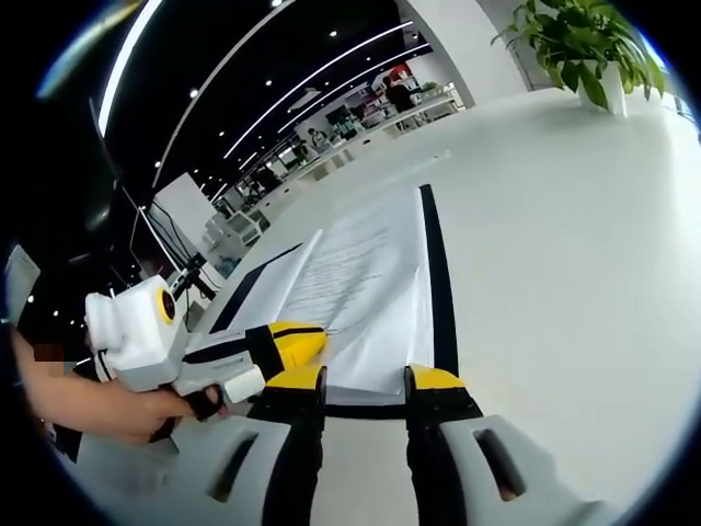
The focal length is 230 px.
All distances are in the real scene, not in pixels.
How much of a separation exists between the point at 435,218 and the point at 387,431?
222 millimetres

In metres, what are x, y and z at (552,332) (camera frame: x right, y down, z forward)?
(0.113, 0.038, 0.097)

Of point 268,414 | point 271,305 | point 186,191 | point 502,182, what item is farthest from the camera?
point 186,191

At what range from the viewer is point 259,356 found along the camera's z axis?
152 millimetres

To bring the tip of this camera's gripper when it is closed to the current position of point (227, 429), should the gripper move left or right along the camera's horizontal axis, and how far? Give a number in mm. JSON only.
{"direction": "left", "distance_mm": 46}

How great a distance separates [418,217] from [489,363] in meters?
0.193

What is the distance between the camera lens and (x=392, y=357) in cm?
13.5

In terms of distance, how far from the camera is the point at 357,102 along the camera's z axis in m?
4.084

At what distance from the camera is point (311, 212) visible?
2.120 feet

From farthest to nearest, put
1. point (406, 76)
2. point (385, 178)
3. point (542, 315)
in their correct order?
point (406, 76), point (385, 178), point (542, 315)

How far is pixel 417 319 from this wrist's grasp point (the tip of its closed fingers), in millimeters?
51

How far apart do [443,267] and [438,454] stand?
16.0cm

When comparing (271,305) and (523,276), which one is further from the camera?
(271,305)

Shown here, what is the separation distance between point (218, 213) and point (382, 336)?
419.5cm

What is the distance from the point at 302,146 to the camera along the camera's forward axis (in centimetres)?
503.8

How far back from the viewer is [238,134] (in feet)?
13.682

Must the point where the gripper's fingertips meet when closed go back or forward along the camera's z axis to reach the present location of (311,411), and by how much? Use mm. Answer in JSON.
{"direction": "back", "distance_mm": 57}

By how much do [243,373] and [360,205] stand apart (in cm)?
37.1

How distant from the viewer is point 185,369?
12.0 cm

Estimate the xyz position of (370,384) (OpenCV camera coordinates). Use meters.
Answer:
(0.007, 0.071, 0.128)

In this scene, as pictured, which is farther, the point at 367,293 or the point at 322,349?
the point at 367,293

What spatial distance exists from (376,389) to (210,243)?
4.483 metres

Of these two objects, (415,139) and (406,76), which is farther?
(406,76)

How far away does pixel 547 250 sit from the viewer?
13.6 centimetres

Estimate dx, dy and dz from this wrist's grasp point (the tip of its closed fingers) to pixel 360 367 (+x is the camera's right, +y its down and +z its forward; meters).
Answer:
(-0.003, 0.003, 0.014)

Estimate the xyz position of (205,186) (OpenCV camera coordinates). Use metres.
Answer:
(-3.699, -1.934, 4.376)

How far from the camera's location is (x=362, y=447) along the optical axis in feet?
0.365
